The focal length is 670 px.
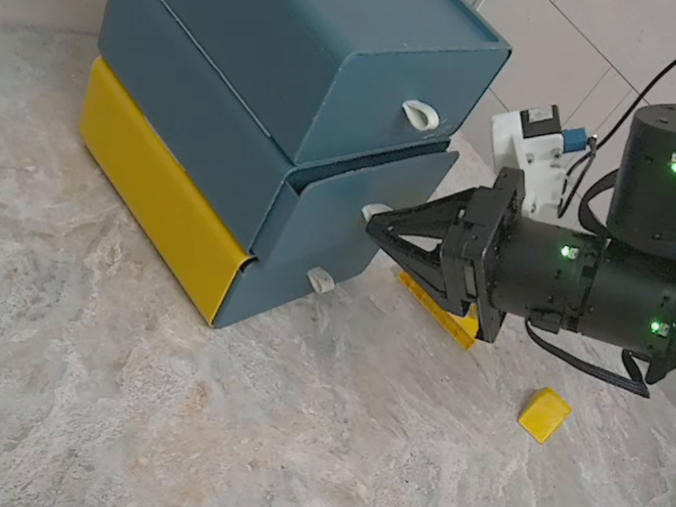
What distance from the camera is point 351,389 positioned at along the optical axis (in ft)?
1.665

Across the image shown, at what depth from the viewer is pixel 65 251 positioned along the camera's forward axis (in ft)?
1.514

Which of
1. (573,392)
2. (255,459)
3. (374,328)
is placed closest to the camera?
(255,459)

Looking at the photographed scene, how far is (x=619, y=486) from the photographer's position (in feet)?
1.931

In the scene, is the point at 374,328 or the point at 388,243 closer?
the point at 388,243

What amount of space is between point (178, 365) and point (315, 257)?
12.5 cm

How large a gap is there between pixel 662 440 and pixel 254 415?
0.442 m

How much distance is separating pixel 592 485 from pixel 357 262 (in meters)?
0.273

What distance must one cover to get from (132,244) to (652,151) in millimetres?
344

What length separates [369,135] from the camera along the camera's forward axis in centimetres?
43.4

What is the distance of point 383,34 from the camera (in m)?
0.394

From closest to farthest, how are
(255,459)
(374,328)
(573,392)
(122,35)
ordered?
(255,459) → (122,35) → (374,328) → (573,392)

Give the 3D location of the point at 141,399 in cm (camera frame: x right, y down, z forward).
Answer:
(-12.5, 8.8, 41.5)

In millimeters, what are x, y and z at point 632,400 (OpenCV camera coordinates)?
(298, 143, 680)

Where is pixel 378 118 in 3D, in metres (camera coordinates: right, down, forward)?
(0.024, -0.075, 0.428)

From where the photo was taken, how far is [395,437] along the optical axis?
49.8cm

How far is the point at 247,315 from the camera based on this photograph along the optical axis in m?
0.496

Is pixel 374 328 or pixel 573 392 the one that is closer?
pixel 374 328

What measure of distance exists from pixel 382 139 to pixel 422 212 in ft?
0.169

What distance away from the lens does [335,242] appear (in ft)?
1.656

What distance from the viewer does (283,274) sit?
0.487 metres

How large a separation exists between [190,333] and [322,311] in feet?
0.394
